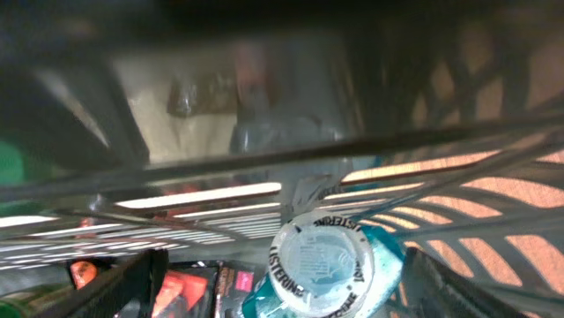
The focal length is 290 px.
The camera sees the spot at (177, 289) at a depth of 21.7 centimeters.
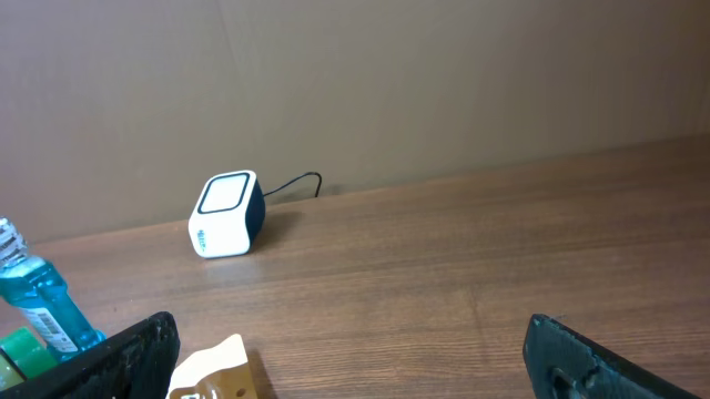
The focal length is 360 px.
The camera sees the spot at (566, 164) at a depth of 56.5 centimeters.
